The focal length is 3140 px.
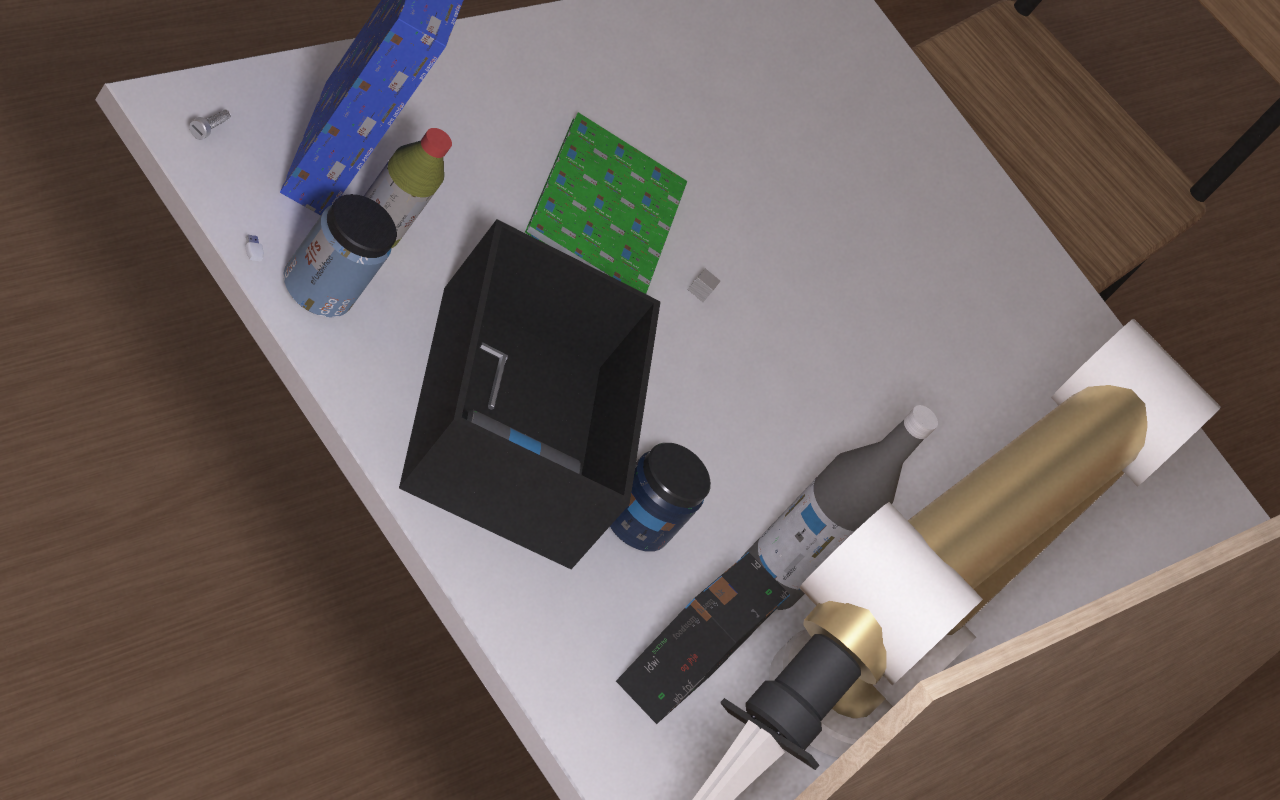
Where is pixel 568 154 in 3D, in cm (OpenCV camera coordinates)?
(-8.2, -28.1, 358.6)

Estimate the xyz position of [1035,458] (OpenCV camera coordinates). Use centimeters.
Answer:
(36.0, 5.3, 285.7)

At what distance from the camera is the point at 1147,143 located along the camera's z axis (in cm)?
461.7

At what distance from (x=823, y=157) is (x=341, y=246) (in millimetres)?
882

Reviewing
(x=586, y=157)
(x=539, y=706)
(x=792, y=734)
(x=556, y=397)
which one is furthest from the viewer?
(x=586, y=157)

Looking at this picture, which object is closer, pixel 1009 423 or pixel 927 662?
pixel 927 662

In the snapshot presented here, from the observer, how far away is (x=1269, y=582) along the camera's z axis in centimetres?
333.3

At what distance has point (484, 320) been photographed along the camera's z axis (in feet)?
11.020

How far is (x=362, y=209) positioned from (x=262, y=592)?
0.800 meters

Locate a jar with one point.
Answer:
[662,496]

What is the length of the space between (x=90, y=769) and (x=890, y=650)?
47.45 inches

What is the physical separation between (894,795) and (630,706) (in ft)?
0.945

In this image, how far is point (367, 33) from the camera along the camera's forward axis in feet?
10.918

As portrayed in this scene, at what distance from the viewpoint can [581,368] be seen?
339.3cm

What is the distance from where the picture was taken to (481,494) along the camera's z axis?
3.142m

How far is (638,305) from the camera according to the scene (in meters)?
3.338

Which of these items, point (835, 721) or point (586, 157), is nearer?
point (835, 721)

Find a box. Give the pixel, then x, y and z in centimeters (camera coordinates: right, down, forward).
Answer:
[367, 95], at (-27.9, -31.2, 320.9)

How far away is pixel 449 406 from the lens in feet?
10.203
